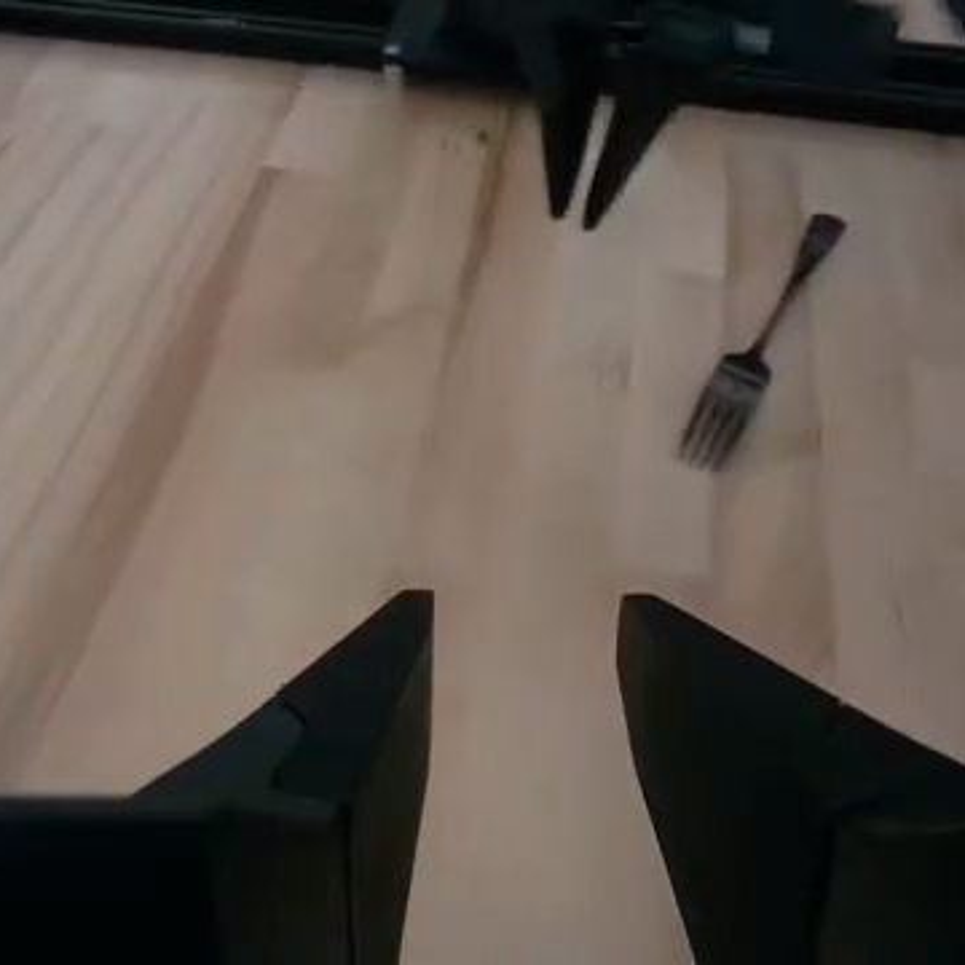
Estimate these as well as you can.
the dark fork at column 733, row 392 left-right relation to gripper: right
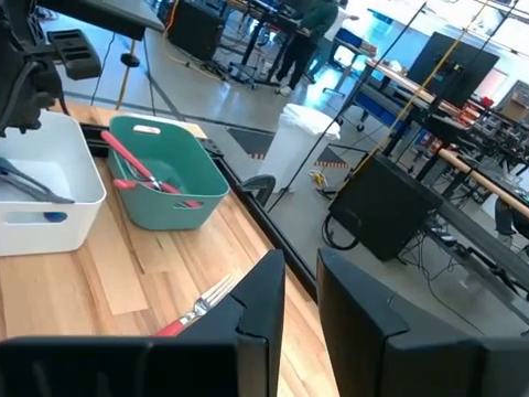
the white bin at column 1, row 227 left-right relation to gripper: left
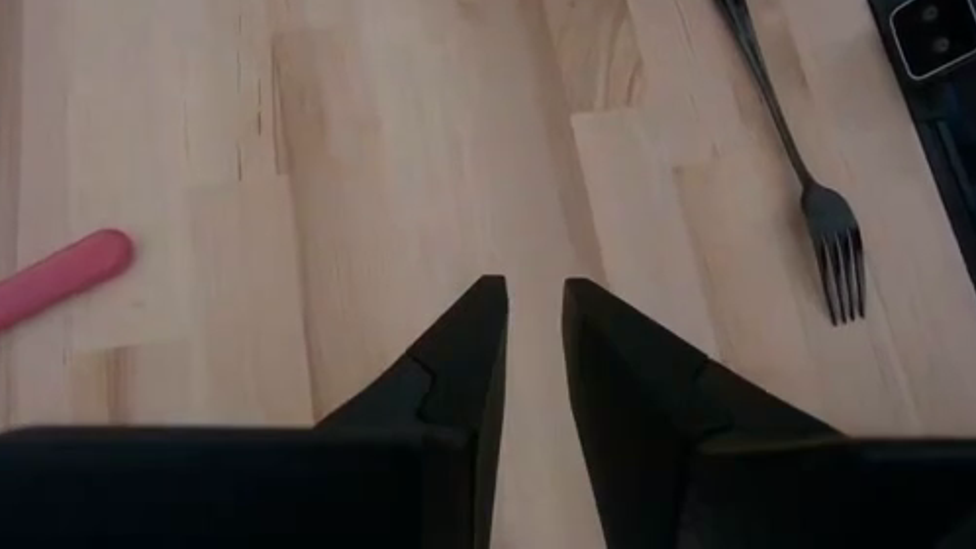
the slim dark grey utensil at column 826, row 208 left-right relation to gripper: right
